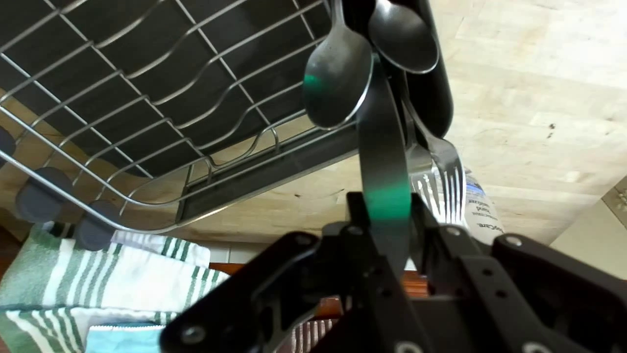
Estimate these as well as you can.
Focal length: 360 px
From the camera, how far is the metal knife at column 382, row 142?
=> 15.2 centimeters
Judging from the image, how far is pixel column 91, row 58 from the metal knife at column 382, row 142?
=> 30.0 centimeters
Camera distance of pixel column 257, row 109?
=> 37.1 centimeters
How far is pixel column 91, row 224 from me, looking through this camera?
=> 37.6 centimeters
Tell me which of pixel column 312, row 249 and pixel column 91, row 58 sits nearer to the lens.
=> pixel column 312, row 249
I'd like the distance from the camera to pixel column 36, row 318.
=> 39.2 centimeters
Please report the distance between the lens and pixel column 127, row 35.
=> 31.0 centimeters
